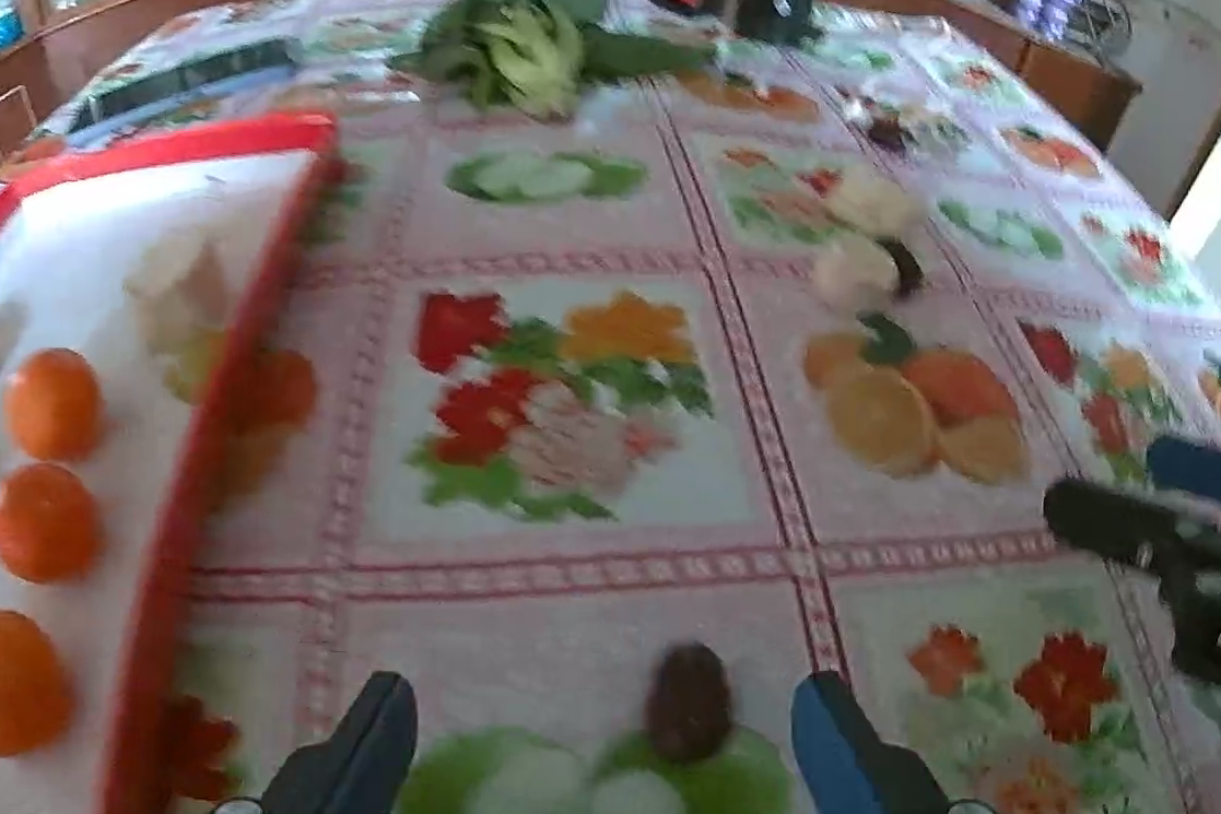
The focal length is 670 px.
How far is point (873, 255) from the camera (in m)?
0.219
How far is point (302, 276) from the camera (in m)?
0.216
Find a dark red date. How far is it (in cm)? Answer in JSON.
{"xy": [691, 702], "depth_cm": 13.7}
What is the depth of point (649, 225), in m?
0.244
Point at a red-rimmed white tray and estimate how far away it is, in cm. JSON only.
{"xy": [243, 339], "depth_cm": 16.5}
